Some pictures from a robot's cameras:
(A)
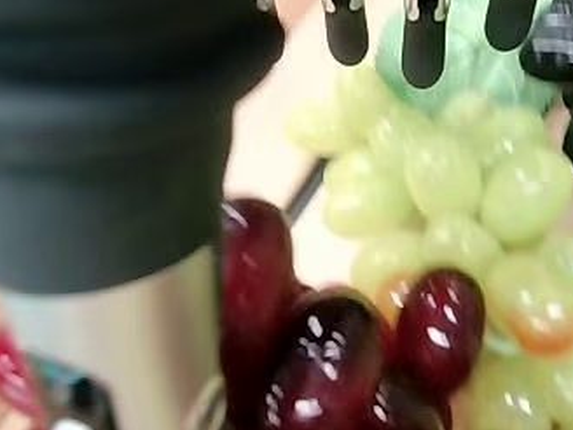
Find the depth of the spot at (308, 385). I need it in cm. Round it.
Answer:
In camera coordinates, the spot at (308, 385) has a depth of 10 cm.
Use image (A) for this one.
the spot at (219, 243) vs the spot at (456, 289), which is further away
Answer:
When the spot at (219, 243) and the spot at (456, 289) are compared by camera distance, the farther is the spot at (456, 289).
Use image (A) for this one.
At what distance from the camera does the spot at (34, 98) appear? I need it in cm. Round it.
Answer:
Looking through the camera, the spot at (34, 98) is about 5 cm away.
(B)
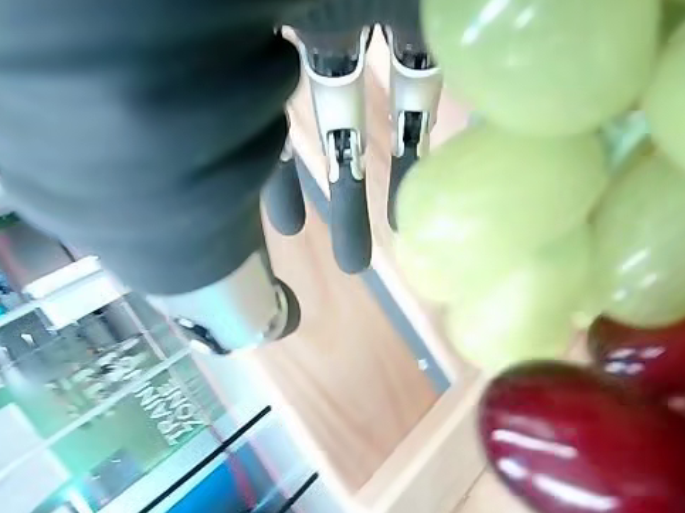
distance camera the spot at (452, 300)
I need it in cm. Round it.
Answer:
Looking through the camera, the spot at (452, 300) is about 9 cm away.
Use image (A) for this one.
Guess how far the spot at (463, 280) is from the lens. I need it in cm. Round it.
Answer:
The camera is separated from the spot at (463, 280) by 13 cm.
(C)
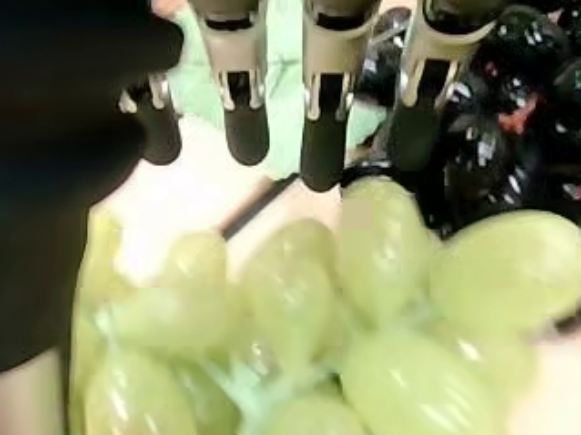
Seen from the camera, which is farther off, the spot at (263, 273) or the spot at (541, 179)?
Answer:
Of the spot at (263, 273) and the spot at (541, 179), the one sitting further away is the spot at (541, 179).
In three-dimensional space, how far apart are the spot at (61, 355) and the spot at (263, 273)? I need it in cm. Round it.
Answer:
The Euclidean distance from the spot at (61, 355) to the spot at (263, 273) measures 7 cm.
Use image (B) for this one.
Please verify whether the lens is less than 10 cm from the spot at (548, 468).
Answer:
yes
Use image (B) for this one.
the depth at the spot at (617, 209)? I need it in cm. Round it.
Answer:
The depth at the spot at (617, 209) is 8 cm.
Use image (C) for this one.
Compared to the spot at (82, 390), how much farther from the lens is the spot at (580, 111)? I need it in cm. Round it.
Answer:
The spot at (580, 111) is more remote from the camera than the spot at (82, 390) by 7 cm.
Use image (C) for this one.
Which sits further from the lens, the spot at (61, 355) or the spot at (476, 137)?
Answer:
Depth comparison of the spot at (476, 137) and the spot at (61, 355): the farther is the spot at (476, 137).
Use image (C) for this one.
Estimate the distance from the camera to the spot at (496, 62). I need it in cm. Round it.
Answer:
The spot at (496, 62) appears at a camera distance of 21 cm.
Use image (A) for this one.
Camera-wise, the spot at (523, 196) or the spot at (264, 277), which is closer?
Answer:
Comparing the spot at (523, 196) with the spot at (264, 277), the nearer to the camera is the spot at (264, 277).
